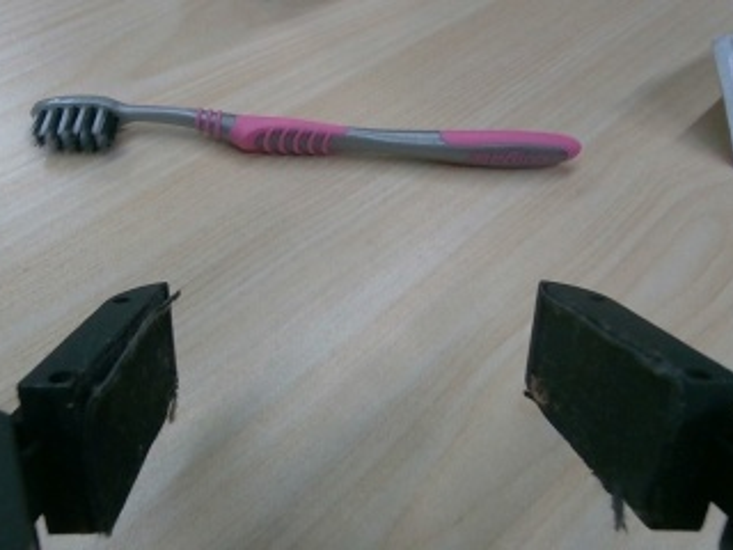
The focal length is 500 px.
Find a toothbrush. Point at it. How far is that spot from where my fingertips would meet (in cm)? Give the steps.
Where the fingertips would meet: at (356, 308), depth ≈ 11.4 cm
Toothbrush: at (79, 120), depth ≈ 16.3 cm
Forward = object depth - fingertip depth = 16.3 - 11.4 = 4.9 cm
Right of the fingertips ≈ -8.7 cm
Down from the fingertips ≈ -5.8 cm
Distance = sqrt(forward^2 + right^2 + down^2) = sqrt(4.9^2 + (-8.7)^2 + (-5.8)^2) = 11.5 cm
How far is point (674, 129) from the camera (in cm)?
18.8
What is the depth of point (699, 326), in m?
0.143
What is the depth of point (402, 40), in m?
0.211
